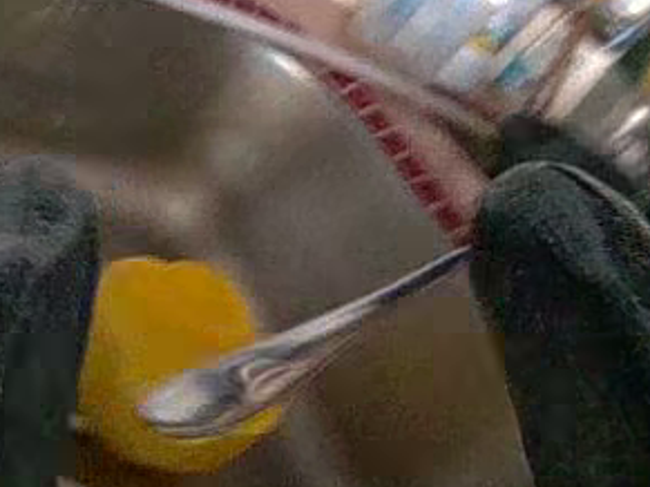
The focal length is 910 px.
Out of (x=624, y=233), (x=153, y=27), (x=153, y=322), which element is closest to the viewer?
(x=624, y=233)

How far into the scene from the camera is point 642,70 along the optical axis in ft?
2.517

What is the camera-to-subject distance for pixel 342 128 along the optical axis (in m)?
0.518

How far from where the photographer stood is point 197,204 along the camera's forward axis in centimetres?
53.7

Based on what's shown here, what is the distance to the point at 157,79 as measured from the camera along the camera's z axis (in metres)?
0.492

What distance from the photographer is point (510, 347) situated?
0.312 feet

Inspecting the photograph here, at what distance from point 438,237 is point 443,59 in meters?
0.164

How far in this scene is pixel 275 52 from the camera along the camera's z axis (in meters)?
0.508

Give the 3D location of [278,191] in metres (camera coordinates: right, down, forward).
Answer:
(-0.029, -0.031, 0.533)

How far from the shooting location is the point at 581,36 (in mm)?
743

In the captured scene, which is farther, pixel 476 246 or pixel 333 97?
pixel 333 97

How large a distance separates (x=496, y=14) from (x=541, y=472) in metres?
0.572

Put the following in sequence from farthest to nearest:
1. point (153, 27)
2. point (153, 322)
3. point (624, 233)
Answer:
point (153, 27) > point (153, 322) > point (624, 233)

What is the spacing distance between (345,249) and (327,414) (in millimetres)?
90

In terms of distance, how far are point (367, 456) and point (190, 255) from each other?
150 mm

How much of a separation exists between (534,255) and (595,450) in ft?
0.062

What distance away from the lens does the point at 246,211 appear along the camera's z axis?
0.539 metres

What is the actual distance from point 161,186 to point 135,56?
0.287ft

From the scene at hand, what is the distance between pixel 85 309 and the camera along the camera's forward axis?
9.2 centimetres

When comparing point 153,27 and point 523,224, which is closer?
point 523,224

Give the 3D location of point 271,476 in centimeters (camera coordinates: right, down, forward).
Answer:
(-2.9, 11.9, 47.5)

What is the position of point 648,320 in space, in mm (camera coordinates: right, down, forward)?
(25, 6, 75)

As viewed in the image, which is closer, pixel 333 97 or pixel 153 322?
pixel 153 322
